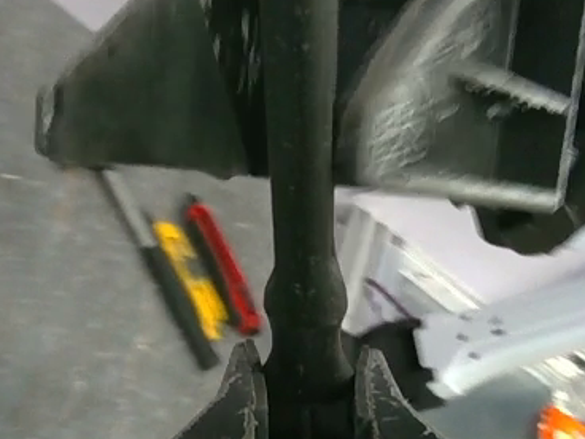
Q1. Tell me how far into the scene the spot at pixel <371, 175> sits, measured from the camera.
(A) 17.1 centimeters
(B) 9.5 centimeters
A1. B

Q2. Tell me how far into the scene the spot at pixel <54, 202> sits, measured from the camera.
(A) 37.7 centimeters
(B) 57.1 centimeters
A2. B

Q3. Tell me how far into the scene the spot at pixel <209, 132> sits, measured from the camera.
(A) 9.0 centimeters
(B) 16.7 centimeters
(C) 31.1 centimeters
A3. B

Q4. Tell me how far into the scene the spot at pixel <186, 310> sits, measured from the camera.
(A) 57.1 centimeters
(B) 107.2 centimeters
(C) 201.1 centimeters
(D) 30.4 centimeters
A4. A

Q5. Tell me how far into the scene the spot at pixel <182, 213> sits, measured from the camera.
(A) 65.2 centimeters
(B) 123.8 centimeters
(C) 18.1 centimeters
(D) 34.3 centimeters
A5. A

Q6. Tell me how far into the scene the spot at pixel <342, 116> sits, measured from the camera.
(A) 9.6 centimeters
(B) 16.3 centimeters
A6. A

